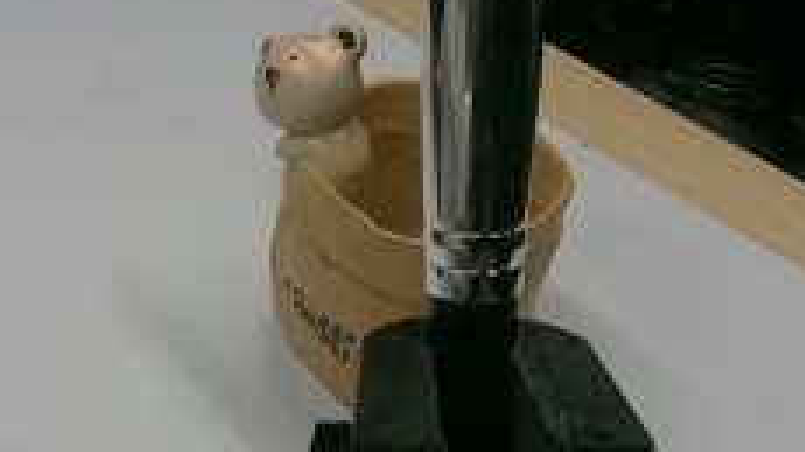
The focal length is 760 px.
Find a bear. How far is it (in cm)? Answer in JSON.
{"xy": [306, 85], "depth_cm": 18.0}
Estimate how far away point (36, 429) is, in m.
0.22
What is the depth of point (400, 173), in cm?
23.6
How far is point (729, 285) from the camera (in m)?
0.29
